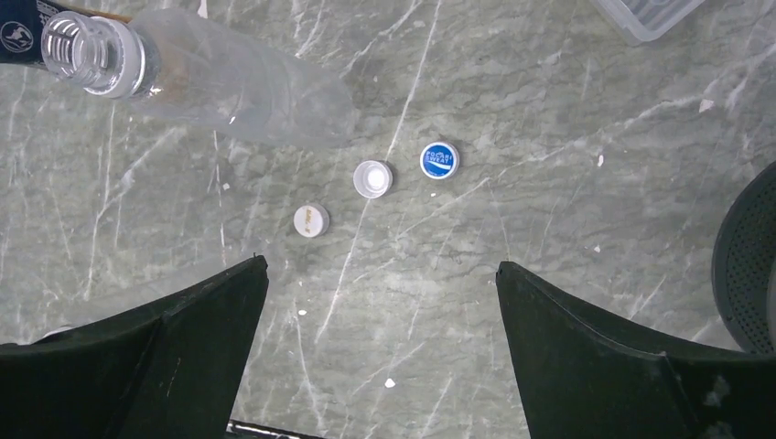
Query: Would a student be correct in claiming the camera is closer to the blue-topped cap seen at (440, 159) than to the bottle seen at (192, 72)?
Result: no
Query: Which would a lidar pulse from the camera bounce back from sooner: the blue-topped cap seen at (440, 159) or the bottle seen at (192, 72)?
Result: the bottle
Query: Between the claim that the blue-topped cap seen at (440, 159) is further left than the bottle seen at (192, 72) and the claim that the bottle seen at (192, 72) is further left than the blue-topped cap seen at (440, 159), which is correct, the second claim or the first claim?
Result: the second claim
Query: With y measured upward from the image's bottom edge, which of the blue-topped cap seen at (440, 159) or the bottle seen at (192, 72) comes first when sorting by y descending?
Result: the bottle
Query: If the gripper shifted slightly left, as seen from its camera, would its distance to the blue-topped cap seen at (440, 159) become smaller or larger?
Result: larger
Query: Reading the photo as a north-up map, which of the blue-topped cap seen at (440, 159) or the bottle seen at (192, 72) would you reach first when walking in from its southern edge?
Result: the blue-topped cap
